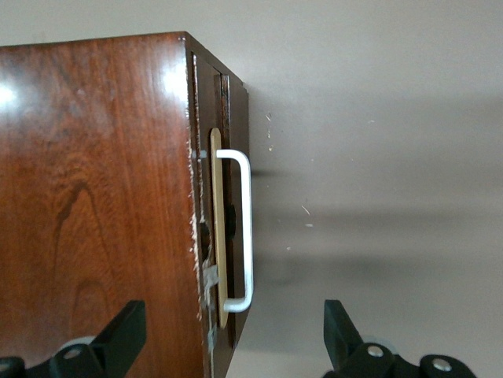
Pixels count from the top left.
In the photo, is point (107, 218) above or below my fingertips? above
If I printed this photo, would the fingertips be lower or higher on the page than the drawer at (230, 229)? lower
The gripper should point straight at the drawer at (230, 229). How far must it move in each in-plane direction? 1.5 centimetres left / 0.7 centimetres up
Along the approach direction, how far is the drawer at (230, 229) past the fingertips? ~16.9 centimetres
